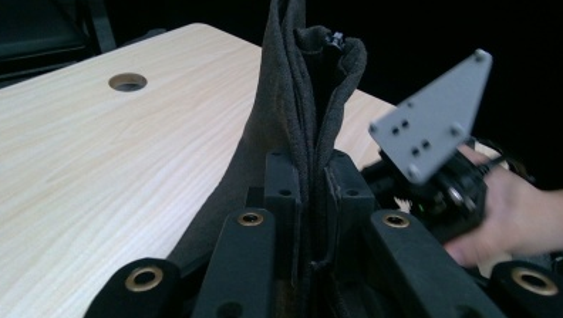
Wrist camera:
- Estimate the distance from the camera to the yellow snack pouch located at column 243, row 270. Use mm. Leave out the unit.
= Yellow snack pouch not visible
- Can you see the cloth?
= Yes
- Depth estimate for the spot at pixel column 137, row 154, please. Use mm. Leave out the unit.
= 335
